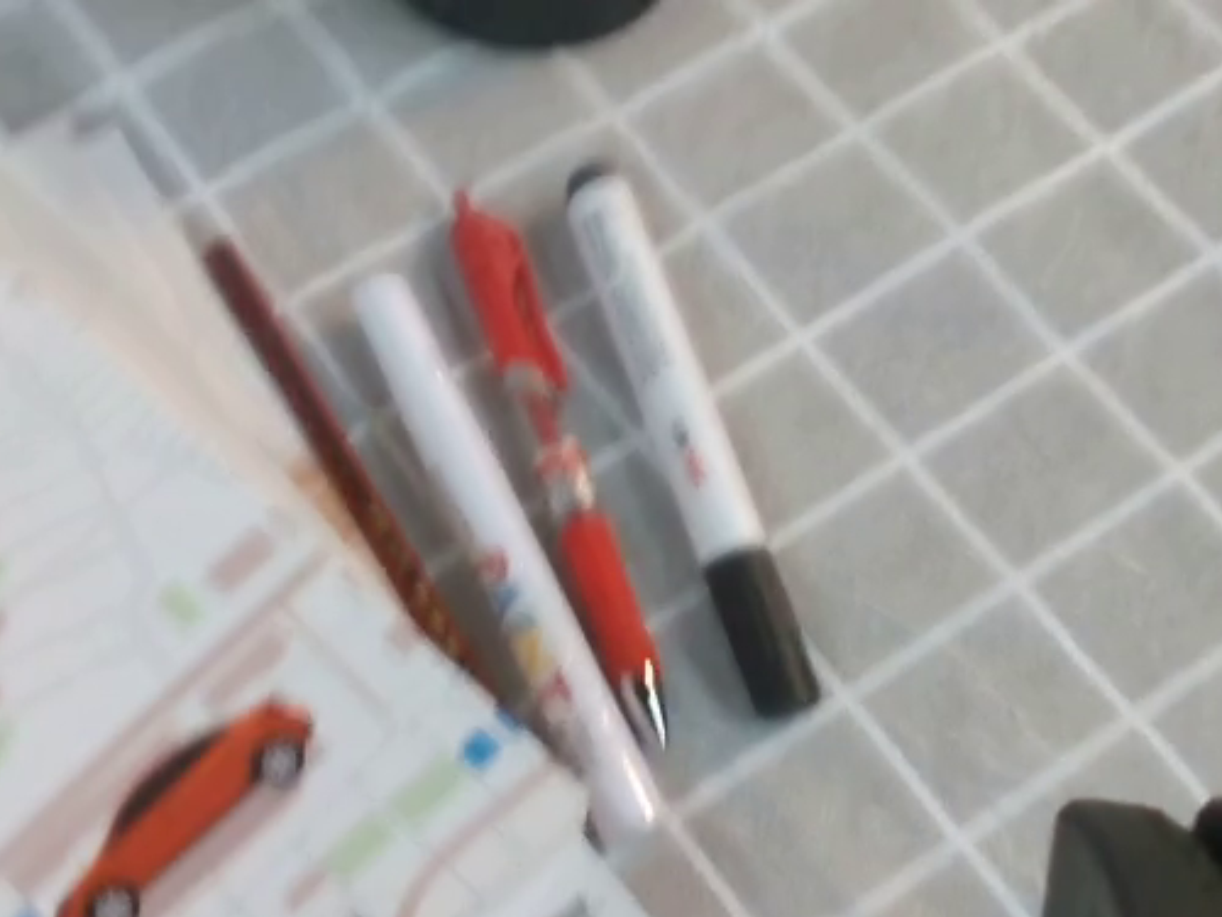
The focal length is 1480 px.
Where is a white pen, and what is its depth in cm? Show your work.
Location: (590, 732)
Opposite edges: (477, 568), (537, 540)
Size in the image = sqrt((537 - 477)**2 + (568 - 540)**2) = 66 px
Physical size ~ 1.4 cm
Distance from the camera = focal length * physical size / size in the image = 1480 * 1.4 / 66 = 31.4 cm
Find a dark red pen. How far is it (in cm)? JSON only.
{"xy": [487, 245], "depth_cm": 34.6}
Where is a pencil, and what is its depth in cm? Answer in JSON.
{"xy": [233, 275], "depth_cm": 35.0}
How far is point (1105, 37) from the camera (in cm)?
38.0
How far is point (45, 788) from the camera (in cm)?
27.6
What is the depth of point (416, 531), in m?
0.331
